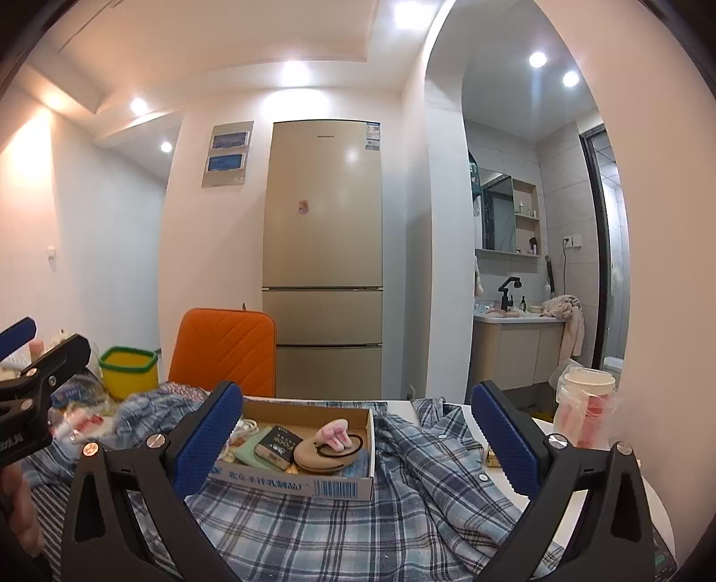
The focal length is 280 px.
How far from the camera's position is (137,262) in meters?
2.513

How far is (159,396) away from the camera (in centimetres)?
40.6

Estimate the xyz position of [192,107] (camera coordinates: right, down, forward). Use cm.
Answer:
(-130.9, -153.7, 146.1)

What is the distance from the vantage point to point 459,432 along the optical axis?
0.399 m

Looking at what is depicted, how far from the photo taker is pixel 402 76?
1430mm

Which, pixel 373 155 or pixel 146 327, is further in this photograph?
pixel 146 327

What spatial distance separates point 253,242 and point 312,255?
2.203 feet

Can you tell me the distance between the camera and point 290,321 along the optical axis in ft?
3.745

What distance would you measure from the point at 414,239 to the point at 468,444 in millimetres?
1343

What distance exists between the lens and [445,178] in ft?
4.114

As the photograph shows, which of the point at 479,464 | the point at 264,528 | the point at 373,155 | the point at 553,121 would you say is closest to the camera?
the point at 264,528

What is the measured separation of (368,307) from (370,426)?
0.809 meters

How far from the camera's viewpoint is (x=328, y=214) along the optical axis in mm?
1135

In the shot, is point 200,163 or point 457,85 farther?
point 200,163

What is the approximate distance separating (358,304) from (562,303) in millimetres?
1294

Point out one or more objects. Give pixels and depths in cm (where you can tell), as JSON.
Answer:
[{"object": "small dark packet", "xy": [279, 447], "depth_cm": 30.9}, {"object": "white table", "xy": [658, 511]}, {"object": "plastic bag", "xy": [586, 408]}, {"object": "shallow cardboard tray", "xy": [331, 486], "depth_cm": 25.5}, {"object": "round beige compact", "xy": [325, 457], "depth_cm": 28.9}]

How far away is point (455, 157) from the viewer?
4.104 feet

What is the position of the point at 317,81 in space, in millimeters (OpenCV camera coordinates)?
(-289, -1598, 1503)
